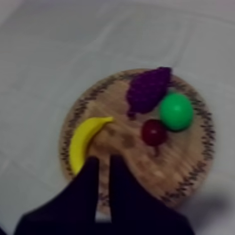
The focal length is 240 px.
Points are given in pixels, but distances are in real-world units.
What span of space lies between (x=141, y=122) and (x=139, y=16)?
1.048 feet

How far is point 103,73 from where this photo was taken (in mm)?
556

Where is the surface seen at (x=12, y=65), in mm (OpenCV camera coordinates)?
(-313, -154, 665)

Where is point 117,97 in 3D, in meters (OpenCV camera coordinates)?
(-0.001, -0.043, 0.513)

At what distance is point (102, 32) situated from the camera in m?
0.62

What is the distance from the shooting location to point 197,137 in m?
0.42

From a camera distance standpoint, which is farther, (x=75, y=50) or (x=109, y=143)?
(x=75, y=50)

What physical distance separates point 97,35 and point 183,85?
284mm

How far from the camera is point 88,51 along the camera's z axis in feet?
1.99

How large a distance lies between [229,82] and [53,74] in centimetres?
42.0

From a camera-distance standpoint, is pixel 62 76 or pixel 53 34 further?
pixel 53 34

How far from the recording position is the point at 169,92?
0.47 metres

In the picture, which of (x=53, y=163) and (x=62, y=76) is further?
(x=62, y=76)

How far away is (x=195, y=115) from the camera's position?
0.44 metres

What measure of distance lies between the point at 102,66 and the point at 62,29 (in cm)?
22.7

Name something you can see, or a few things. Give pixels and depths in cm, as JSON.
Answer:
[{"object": "banana", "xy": [83, 140], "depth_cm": 44.8}, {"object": "board", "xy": [178, 169], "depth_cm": 40.9}]

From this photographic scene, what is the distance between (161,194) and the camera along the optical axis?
395 mm

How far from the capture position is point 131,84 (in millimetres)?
464
